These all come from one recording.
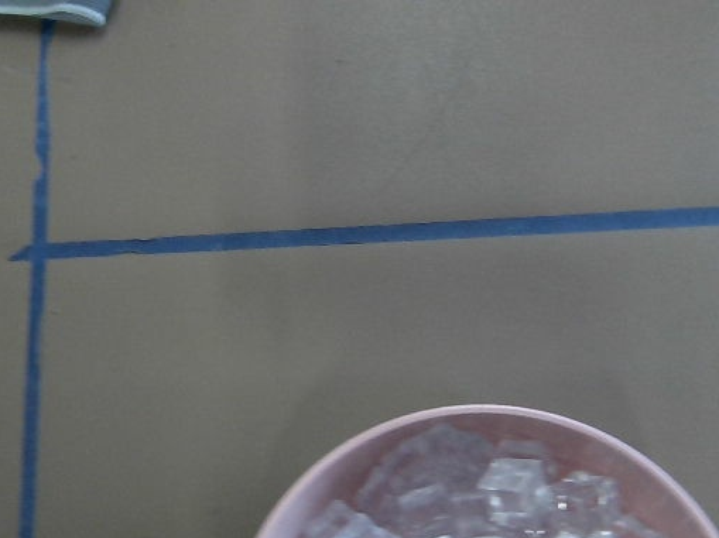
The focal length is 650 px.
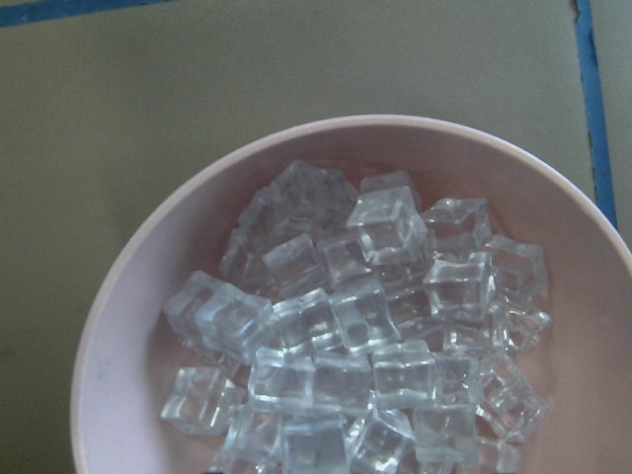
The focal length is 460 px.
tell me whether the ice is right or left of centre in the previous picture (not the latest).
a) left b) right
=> b
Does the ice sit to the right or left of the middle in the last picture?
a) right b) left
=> b
